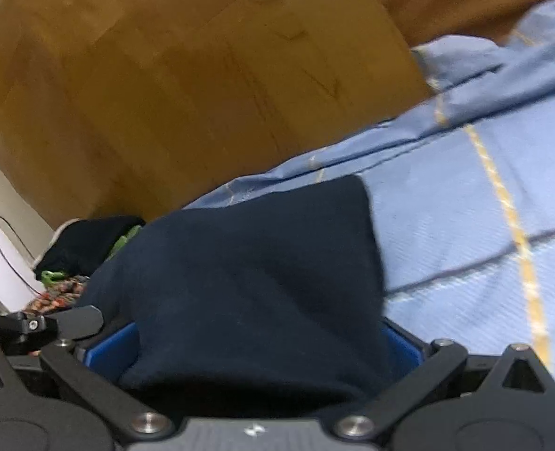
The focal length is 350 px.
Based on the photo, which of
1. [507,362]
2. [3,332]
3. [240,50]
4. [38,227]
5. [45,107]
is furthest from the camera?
[38,227]

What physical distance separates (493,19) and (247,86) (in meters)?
0.342

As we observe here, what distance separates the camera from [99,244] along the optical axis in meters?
0.561

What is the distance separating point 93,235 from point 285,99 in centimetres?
41.9

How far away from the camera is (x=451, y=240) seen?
18.3cm

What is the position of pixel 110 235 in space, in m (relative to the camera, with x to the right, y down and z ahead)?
(-0.304, 0.016, 0.583)

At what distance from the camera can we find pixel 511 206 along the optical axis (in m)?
0.170

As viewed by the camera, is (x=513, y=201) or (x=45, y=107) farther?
(x=45, y=107)

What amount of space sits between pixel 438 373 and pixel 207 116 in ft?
1.564

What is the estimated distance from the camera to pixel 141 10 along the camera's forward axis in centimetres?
40.6

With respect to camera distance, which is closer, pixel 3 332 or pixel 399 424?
pixel 399 424

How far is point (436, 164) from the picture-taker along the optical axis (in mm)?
256

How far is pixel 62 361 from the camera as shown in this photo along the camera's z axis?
0.068 m

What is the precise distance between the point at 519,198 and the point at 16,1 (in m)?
0.762

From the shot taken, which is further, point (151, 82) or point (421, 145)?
point (151, 82)

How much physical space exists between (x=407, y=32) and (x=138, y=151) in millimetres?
444

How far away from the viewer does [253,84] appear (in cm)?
44.4

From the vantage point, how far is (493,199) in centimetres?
18.4

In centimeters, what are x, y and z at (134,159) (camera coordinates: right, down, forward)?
(-23.8, -11.5, 54.7)

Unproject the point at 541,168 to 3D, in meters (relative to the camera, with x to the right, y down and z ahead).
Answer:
(0.169, -0.038, 0.173)

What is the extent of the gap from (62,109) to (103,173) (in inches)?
5.81

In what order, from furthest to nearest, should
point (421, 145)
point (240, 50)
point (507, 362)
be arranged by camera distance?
point (240, 50) → point (421, 145) → point (507, 362)

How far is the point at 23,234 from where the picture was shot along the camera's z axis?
726mm
